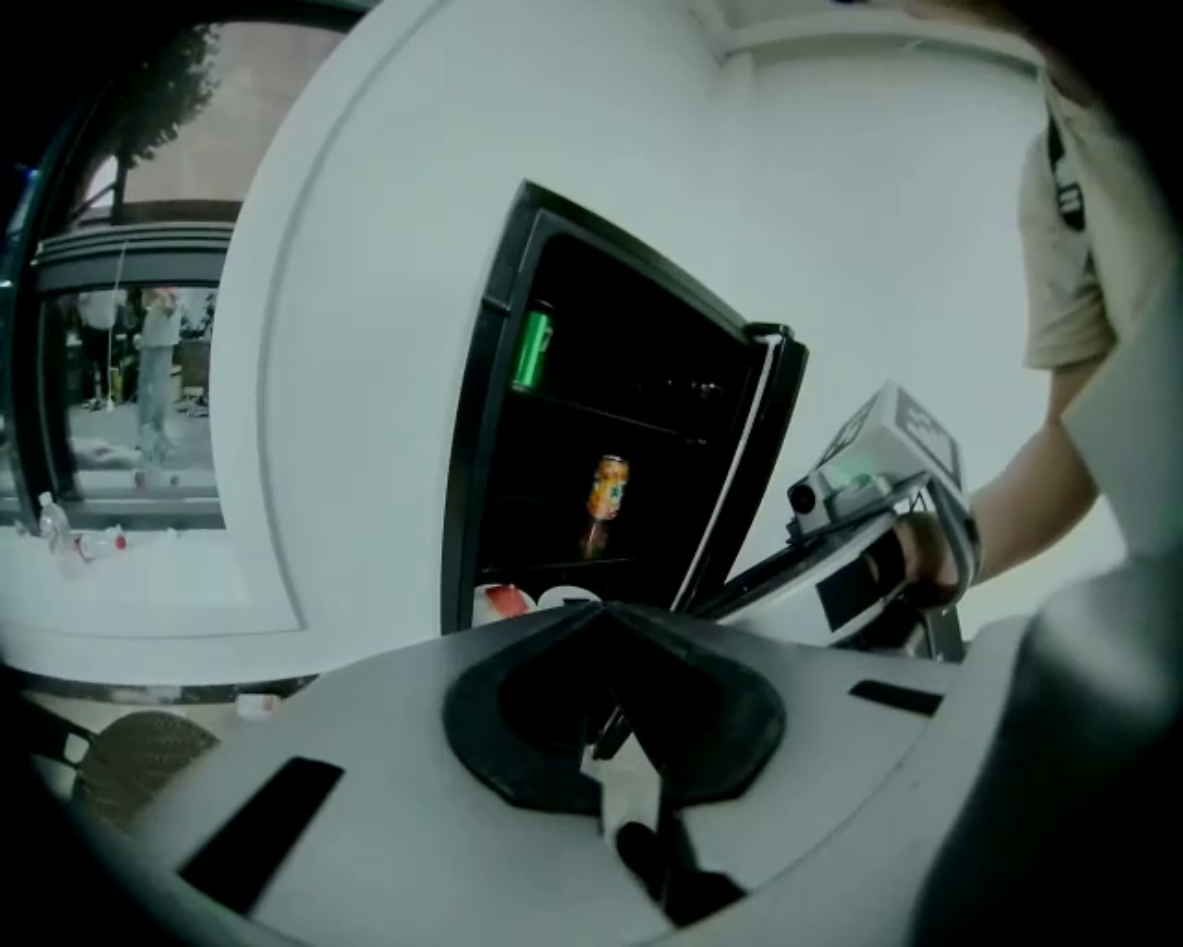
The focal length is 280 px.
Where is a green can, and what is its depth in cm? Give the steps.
Pixel: (535, 348)
Edges: (523, 390), (542, 310)
Apparent size = √((542 − 523)² + (390 − 310)²) = 82 px
Actual size ≈ 10.4 cm
Distance from the camera = focal length × actual size / apparent size = 280 × 10.4 / 82 = 35.5 cm
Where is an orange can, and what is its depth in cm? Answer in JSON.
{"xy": [605, 489], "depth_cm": 49.7}
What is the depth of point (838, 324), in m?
0.522
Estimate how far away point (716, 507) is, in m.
0.403
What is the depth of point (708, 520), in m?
0.411
